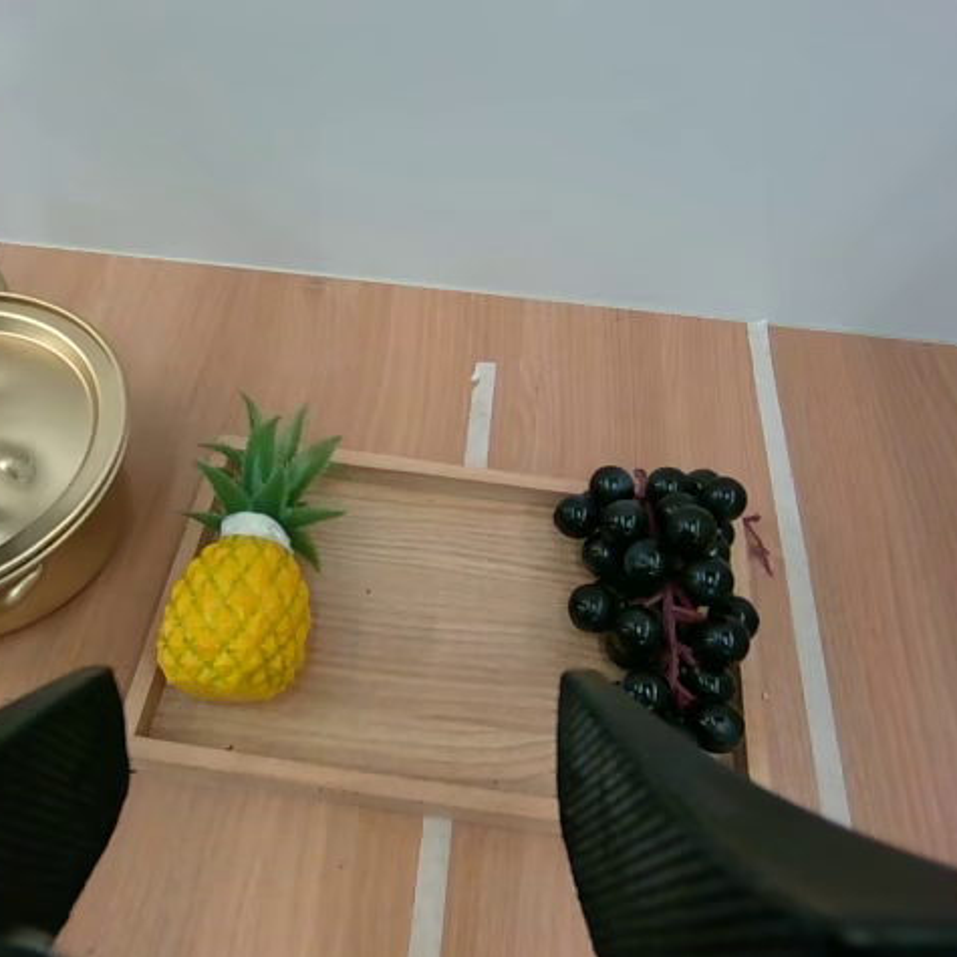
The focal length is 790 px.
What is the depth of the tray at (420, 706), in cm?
36.7
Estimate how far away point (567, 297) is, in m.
0.48
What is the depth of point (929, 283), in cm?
44.4
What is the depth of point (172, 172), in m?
0.45
